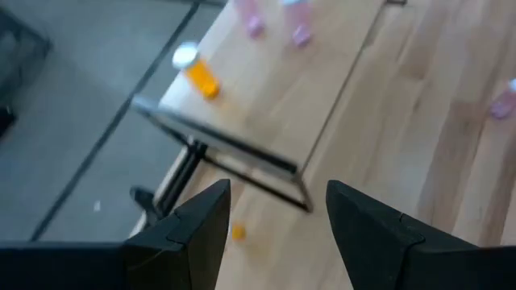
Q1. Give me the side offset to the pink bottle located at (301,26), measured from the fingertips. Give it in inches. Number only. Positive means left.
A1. -1.3

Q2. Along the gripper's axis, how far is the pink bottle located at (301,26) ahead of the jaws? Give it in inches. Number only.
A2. 8.0

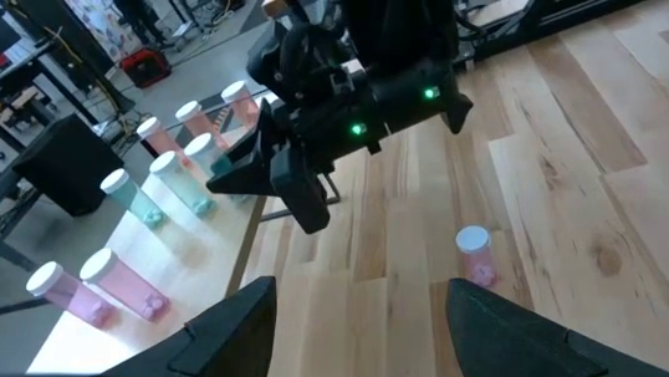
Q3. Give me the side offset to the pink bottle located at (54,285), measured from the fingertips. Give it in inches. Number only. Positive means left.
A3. +8.7

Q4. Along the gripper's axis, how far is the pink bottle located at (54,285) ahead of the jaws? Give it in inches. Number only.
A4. 6.7

